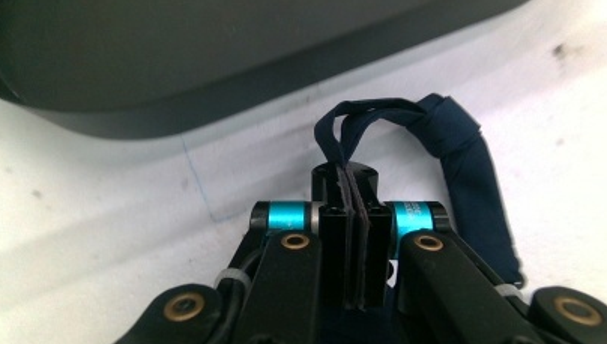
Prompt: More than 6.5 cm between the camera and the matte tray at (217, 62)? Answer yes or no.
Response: yes

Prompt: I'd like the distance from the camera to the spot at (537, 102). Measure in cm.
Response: 14.1 cm

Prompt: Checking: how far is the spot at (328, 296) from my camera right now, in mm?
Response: 85 mm

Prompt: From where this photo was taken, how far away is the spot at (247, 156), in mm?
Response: 135 mm

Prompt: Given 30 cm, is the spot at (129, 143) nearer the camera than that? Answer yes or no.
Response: yes

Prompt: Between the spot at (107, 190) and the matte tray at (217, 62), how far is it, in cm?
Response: 7.0 cm

